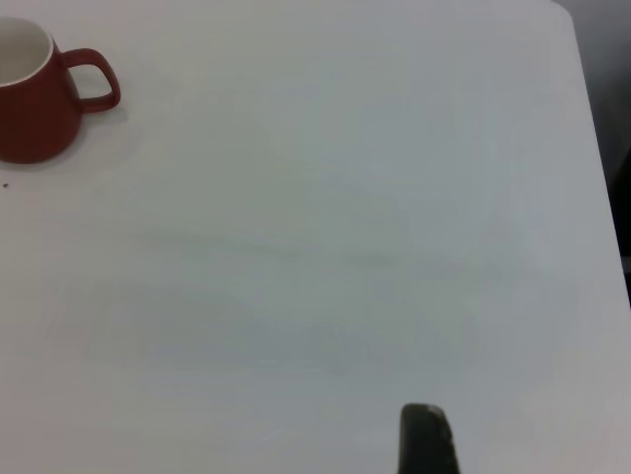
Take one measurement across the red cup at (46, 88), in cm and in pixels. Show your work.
Real span ≈ 10.1 cm
Edges: (46, 31), (46, 160)
Apparent span = 160 − 31 = 129 px
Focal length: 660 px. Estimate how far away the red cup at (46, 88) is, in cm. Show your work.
Distance = focal length × real span / apparent span = 660 × 10.1 / 129 = 51.7 cm
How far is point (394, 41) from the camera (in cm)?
66.3
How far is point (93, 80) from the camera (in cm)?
60.7
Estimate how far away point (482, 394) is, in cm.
48.3
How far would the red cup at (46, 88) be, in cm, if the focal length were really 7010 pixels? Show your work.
Distance = focal length × real span / apparent span = 7010 × 10.1 / 129 = 548.8 cm
